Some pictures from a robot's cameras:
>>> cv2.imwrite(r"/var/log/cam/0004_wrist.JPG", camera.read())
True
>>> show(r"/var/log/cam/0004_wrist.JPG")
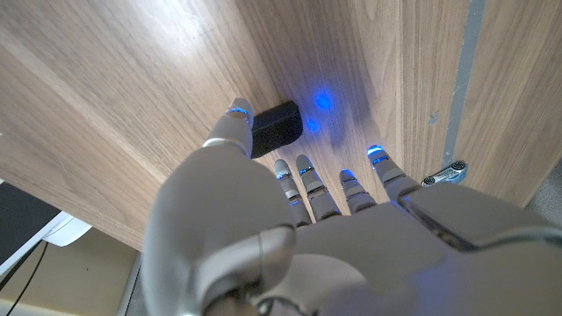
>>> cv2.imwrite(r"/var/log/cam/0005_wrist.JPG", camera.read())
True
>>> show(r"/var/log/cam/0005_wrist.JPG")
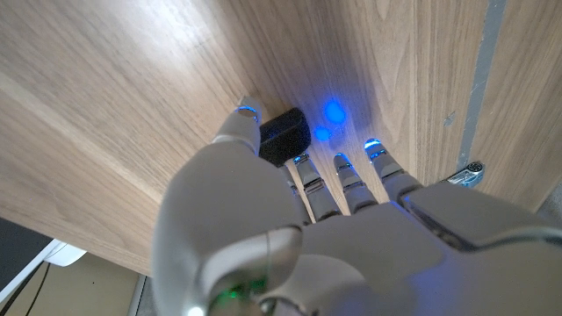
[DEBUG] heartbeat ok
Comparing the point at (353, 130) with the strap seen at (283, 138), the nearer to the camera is the strap seen at (283, 138).
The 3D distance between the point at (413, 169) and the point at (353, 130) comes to 13.2 centimetres.
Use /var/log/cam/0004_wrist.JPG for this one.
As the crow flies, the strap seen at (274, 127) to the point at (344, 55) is 9.1 centimetres.
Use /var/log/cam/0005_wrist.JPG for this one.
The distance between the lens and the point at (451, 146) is 26.6 centimetres.
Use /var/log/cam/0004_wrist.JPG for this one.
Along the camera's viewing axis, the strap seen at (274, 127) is 18.0 centimetres out.
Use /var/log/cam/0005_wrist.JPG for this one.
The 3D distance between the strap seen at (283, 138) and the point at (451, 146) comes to 25.4 centimetres.
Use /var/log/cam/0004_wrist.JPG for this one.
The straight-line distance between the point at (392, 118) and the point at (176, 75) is 23.7 centimetres.
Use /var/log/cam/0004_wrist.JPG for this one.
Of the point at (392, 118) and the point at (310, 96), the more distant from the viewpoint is the point at (392, 118).
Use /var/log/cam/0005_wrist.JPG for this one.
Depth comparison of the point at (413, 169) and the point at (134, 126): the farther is the point at (413, 169).
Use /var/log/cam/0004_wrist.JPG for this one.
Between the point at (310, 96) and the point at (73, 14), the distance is 18.4 centimetres.
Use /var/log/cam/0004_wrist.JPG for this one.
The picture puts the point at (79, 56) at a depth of 14.3 centimetres.
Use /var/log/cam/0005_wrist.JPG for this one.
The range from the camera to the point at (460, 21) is 17.1 centimetres.
